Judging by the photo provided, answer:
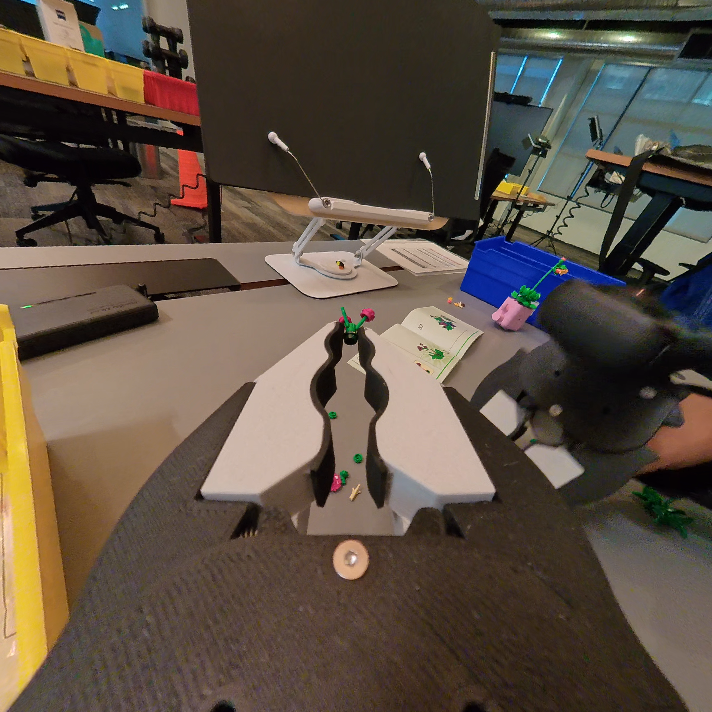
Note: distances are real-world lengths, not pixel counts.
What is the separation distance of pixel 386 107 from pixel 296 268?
268 millimetres

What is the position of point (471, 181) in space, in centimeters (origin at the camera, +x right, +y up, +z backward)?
(20.4, 30.9, -52.8)

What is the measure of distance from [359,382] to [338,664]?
30.1 cm

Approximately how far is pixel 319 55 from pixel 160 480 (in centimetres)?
47.1

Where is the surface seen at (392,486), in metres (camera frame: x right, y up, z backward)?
(0.009, -0.031, -0.071)

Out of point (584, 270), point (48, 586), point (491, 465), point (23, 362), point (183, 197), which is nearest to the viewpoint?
point (491, 465)

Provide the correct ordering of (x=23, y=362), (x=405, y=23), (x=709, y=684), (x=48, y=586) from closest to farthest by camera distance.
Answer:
1. (x=48, y=586)
2. (x=709, y=684)
3. (x=23, y=362)
4. (x=405, y=23)

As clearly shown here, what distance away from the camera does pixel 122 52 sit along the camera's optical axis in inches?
146.02

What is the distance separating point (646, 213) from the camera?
1403 mm

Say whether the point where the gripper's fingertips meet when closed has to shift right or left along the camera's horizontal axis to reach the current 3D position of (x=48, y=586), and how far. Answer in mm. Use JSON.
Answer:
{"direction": "left", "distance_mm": 122}

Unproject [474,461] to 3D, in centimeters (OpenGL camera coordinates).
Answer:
(2.8, -2.5, -7.1)

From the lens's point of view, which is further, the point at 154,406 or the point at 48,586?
the point at 154,406

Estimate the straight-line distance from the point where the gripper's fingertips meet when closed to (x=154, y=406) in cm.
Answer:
20.8

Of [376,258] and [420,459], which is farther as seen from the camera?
[376,258]

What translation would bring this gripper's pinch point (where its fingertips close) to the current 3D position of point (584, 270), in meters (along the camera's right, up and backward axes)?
(0.505, 0.175, -0.508)

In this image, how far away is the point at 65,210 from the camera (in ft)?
5.28

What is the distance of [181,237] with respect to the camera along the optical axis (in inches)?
82.89

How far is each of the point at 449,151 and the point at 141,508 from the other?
0.59 metres

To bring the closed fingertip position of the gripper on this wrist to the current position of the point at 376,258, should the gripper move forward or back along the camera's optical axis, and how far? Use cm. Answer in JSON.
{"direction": "forward", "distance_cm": 54.4}

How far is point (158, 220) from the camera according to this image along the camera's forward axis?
224.9 centimetres

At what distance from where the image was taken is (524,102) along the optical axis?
16.163 ft

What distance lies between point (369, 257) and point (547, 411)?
58.1 centimetres

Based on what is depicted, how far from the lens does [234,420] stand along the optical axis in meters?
0.08

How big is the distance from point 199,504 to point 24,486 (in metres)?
0.09

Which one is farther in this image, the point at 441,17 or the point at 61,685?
the point at 441,17

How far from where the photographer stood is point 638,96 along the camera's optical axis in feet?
16.07

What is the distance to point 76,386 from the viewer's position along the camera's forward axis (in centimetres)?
25.2
